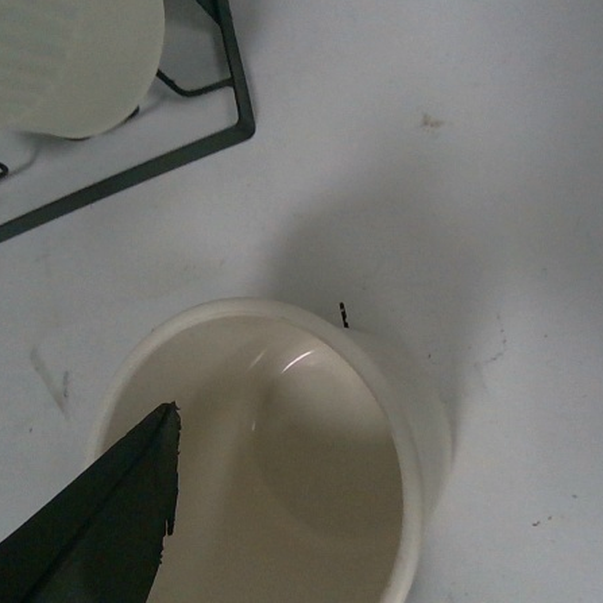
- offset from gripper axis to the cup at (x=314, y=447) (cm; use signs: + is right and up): (-2, -10)
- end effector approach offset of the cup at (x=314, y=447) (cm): 8
